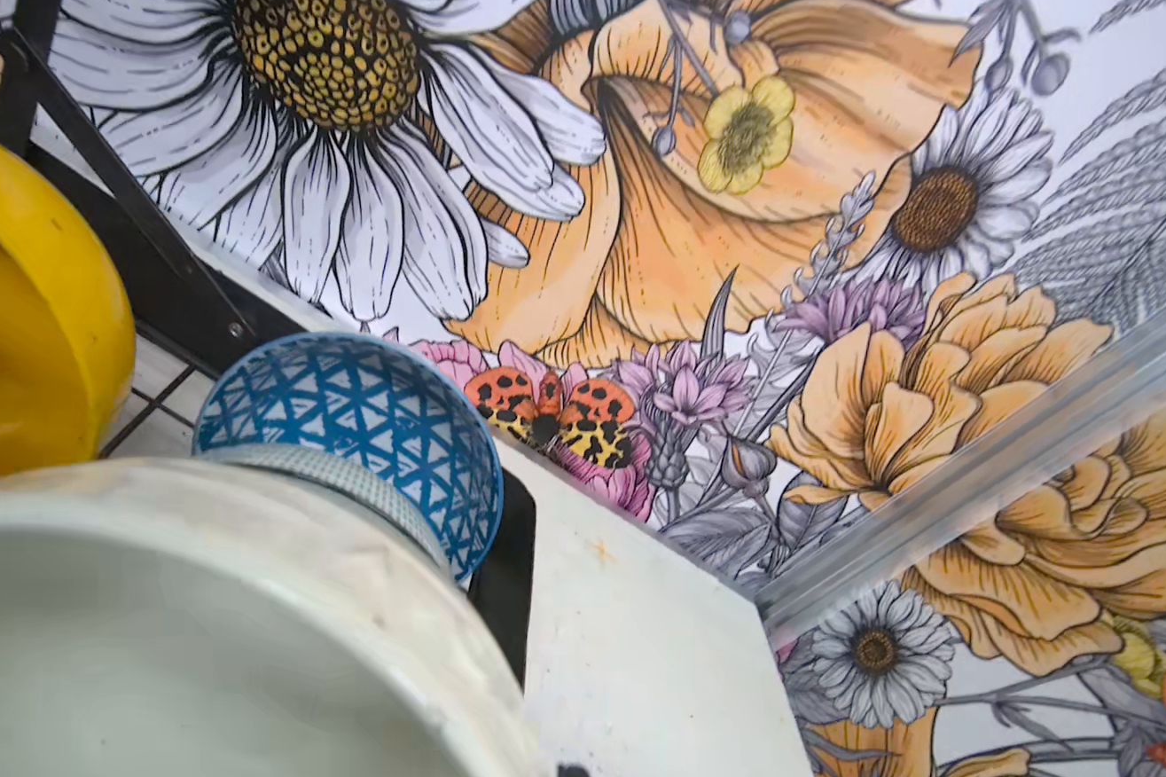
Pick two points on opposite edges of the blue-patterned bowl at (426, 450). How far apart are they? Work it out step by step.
Actual span: about 10.9 cm
Opposite edges: (230, 368), (502, 497)
Span in pixels = sqrt((502 - 230)^2 + (497 - 368)^2) = 301 px
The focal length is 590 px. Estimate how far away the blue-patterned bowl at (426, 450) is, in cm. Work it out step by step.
Distance from the camera = focal length * actual span / span in pixels = 590 * 10.9 / 301 = 21.4 cm
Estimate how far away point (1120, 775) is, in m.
0.371
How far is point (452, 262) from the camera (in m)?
0.414
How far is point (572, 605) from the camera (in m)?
0.385
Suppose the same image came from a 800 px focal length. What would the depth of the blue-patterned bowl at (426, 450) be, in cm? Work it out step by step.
Distance from the camera = focal length * actual span / span in pixels = 800 * 10.9 / 301 = 29.0 cm
